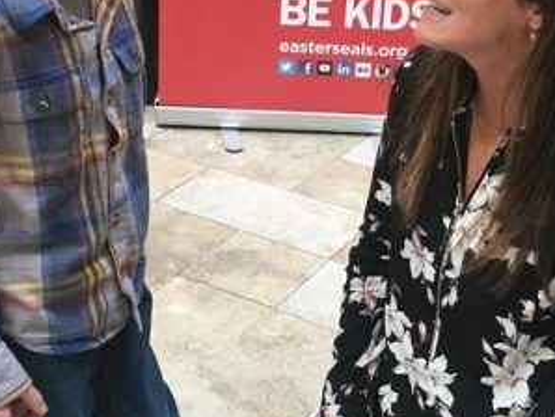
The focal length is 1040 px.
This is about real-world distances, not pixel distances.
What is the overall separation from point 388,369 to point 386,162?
32cm

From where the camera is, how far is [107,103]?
1189 mm

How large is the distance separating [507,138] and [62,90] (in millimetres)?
596

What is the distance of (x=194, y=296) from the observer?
2559mm

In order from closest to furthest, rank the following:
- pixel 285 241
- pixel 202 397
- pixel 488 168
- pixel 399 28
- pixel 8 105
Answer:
pixel 8 105 < pixel 488 168 < pixel 202 397 < pixel 285 241 < pixel 399 28

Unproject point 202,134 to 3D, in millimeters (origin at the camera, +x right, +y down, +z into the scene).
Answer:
(-250, -245, 3471)

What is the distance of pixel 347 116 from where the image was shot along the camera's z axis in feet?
11.5

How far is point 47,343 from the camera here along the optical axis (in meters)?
1.24

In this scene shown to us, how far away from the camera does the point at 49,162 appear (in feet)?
3.80

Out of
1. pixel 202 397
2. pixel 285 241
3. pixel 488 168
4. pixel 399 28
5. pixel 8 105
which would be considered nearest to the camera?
pixel 8 105

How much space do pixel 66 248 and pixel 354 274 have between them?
1.87 feet

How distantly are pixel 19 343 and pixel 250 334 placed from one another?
1220 mm

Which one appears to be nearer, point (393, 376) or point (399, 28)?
point (393, 376)

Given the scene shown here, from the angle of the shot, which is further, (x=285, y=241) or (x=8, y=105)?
(x=285, y=241)

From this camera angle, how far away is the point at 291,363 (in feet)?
7.66

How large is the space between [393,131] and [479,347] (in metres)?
0.34

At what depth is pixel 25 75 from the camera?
3.64ft

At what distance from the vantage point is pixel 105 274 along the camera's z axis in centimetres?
126

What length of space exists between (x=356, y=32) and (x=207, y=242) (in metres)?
1.02

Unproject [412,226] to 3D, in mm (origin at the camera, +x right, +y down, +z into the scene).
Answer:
(196, 25, 1509)

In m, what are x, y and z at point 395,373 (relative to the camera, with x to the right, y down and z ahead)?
(0.18, 0.25, 1.58)

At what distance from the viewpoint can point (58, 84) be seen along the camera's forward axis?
1.14m

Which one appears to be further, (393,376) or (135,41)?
(393,376)
